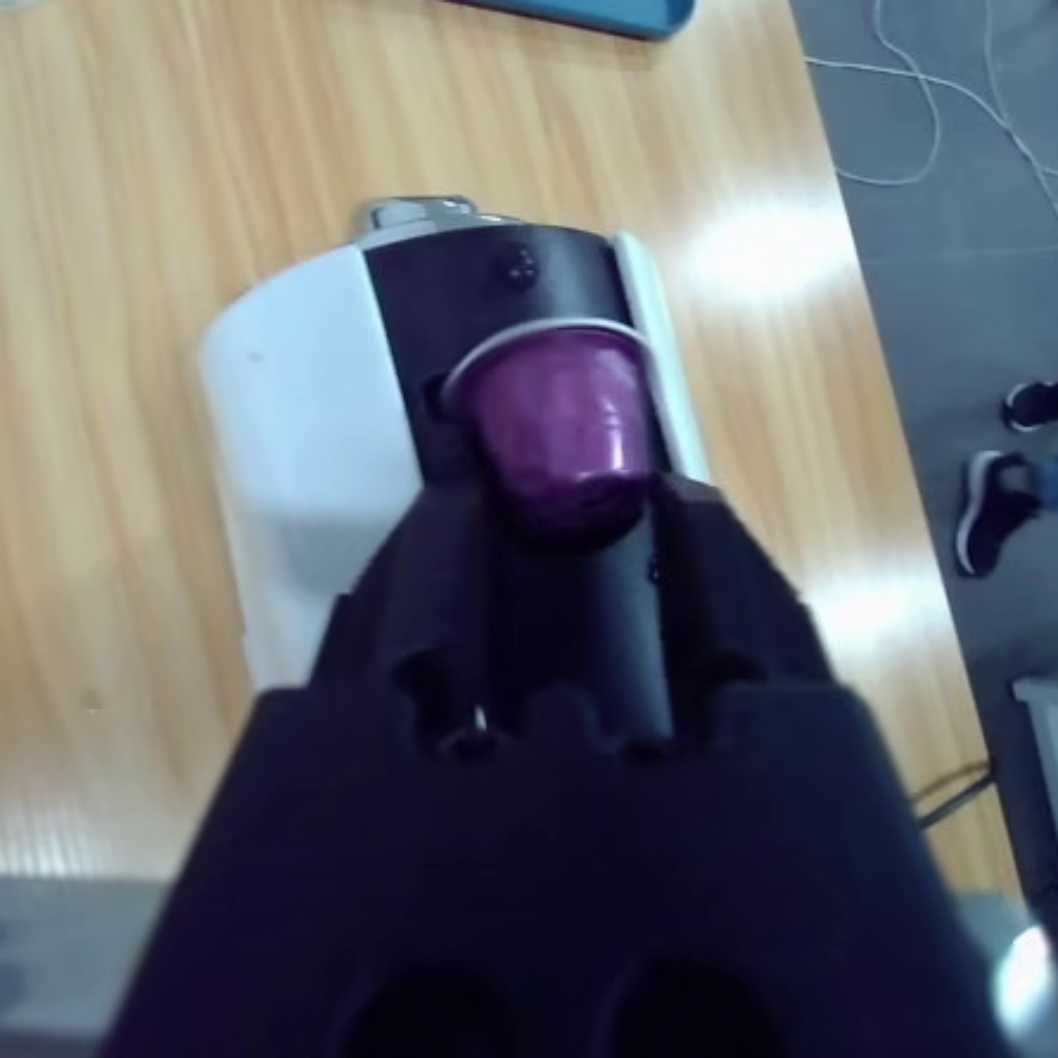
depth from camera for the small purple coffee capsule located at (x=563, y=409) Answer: 115 millimeters
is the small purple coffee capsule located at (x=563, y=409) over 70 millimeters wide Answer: nope
